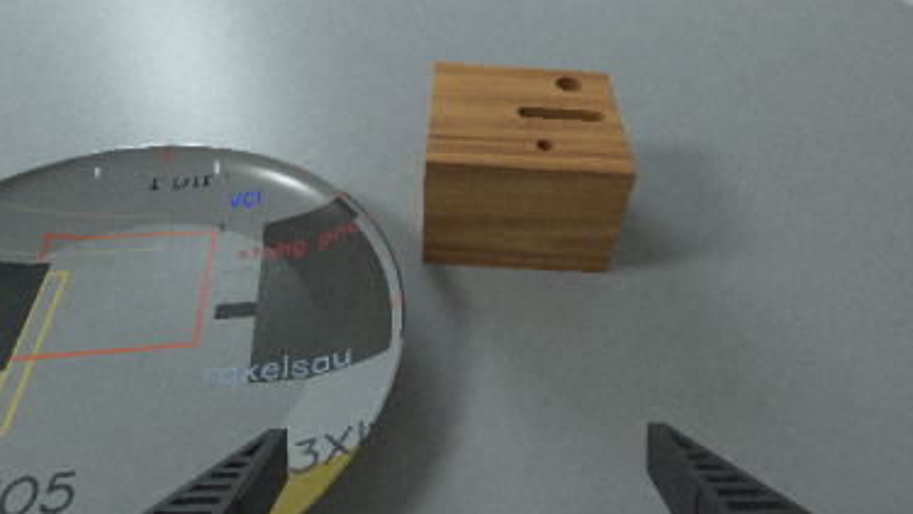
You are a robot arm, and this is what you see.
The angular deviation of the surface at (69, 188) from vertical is 58°.
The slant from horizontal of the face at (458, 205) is 90°.
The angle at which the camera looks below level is 46°.
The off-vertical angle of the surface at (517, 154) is 89°.
